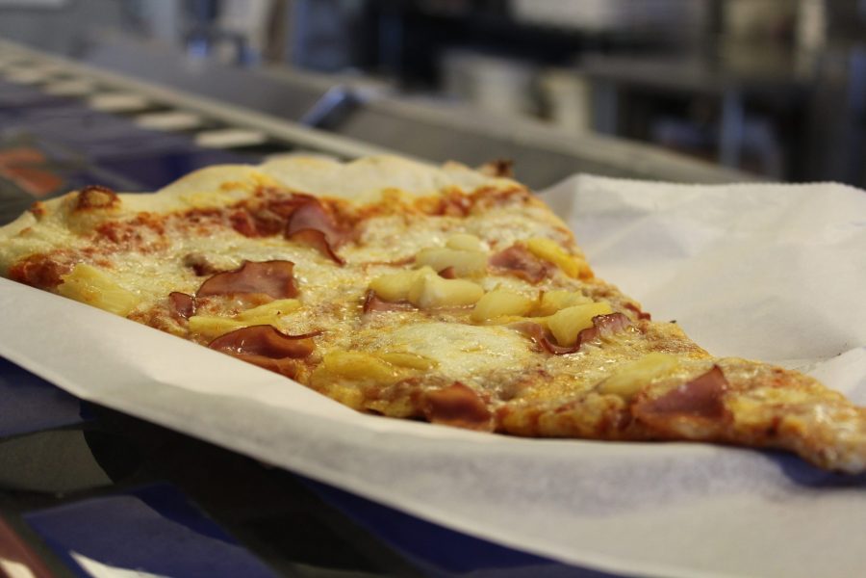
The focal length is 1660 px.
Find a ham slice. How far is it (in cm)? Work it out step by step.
Location: (582, 337)
Edges: (508, 326), (630, 325)
Size in the image = √((630 - 508)² + (326 - 325)²) = 122 px
Real size ≈ 3.4 cm
Depth = focal length × real size / size in the image = 1660 × 3.4 / 122 = 46.3 cm
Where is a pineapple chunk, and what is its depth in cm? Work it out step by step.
Location: (242, 318)
Edges: (190, 329), (299, 305)
Size in the image = √((299 - 190)² + (329 - 305)²) = 112 px
Real size ≈ 3.2 cm
Depth = focal length × real size / size in the image = 1660 × 3.2 / 112 = 47.4 cm
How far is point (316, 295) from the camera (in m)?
0.51
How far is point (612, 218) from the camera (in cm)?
60.0
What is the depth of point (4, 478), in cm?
39.1
